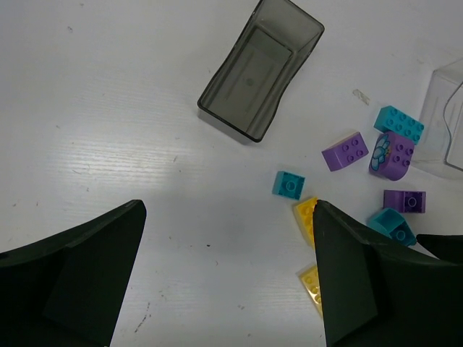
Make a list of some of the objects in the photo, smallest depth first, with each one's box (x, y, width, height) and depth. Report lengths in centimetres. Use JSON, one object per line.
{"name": "teal toy block", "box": [272, 171, 33, 29], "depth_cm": 36.3}
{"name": "gray transparent plastic container", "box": [198, 0, 126, 142], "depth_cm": 37.1}
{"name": "purple toy block", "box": [370, 132, 45, 49], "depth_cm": 37.4}
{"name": "teal toy block", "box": [367, 208, 50, 39], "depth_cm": 37.9}
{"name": "purple toy block", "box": [322, 132, 47, 39], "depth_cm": 38.2}
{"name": "teal toy block", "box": [374, 106, 51, 39], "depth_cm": 39.3}
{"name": "purple toy block", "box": [383, 190, 43, 23], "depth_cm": 39.4}
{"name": "clear plastic container", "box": [412, 59, 51, 120], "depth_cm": 43.1}

